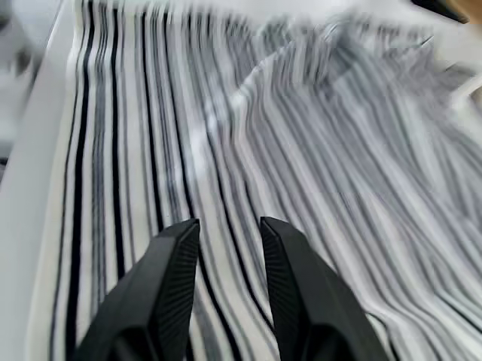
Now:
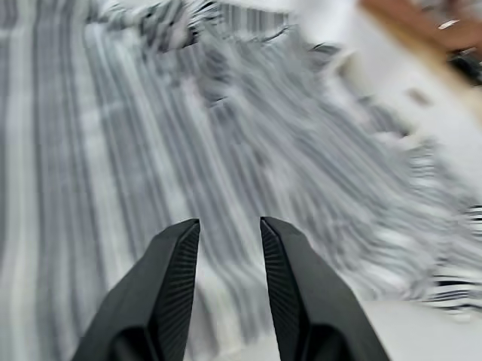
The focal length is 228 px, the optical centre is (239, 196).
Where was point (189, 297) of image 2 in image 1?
on the gripper
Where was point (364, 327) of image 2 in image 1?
on the gripper
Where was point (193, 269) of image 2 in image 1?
on the gripper
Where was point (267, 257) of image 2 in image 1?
on the gripper
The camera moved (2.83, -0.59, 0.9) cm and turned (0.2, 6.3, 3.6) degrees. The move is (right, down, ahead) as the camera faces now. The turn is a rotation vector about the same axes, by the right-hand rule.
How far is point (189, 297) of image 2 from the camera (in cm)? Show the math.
Match in image 1: it moves with the camera, so can't triangulate
Estimated depth ≈ 8.1 cm
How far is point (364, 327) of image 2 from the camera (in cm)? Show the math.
Match in image 1: it moves with the camera, so can't triangulate
Estimated depth ≈ 5.4 cm
